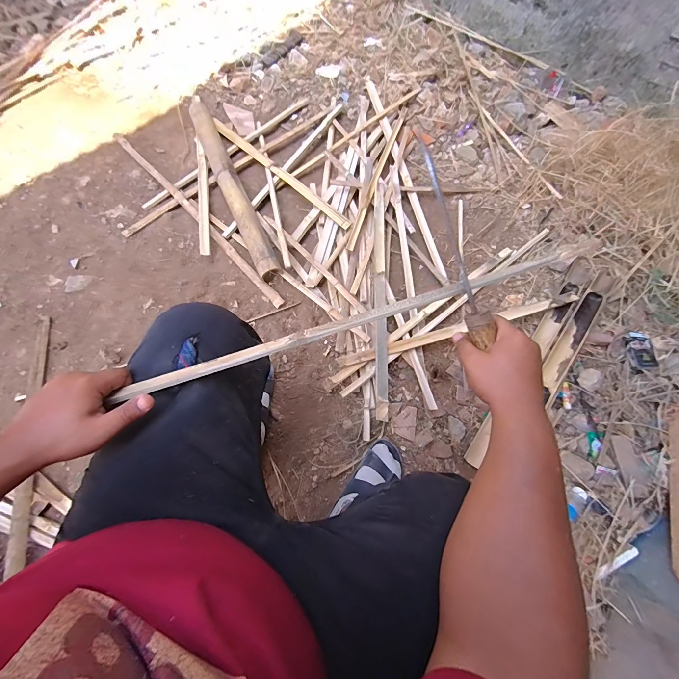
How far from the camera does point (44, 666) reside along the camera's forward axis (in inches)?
7.11

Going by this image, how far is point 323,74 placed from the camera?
4.451 feet

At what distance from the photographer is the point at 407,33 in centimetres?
143.4

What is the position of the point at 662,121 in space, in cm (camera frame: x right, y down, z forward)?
(110.8, -74.8, 110.6)

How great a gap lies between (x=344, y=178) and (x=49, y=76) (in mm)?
1319

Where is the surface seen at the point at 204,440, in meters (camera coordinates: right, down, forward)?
(-0.167, 0.126, 0.400)

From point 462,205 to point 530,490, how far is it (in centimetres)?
109.0

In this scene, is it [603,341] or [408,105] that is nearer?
[603,341]

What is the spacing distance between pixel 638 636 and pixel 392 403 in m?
0.67

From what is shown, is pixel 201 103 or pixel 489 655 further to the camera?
pixel 201 103

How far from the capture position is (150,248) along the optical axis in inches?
38.59

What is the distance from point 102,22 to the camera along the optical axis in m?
1.45

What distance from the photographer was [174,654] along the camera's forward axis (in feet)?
0.73

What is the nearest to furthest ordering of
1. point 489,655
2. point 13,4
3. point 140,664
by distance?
point 140,664
point 489,655
point 13,4

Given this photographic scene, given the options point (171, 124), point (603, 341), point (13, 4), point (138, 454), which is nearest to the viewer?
point (138, 454)

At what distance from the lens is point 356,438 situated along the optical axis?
2.574 feet

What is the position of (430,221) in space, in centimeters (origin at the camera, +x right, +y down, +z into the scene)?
(32.1, -41.3, 113.2)

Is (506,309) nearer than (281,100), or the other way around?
(506,309)

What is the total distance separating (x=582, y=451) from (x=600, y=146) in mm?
1053

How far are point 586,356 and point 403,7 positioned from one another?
1784mm

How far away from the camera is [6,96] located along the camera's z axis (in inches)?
49.66

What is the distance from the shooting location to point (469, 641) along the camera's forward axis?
0.27 m

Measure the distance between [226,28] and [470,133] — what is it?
1199mm
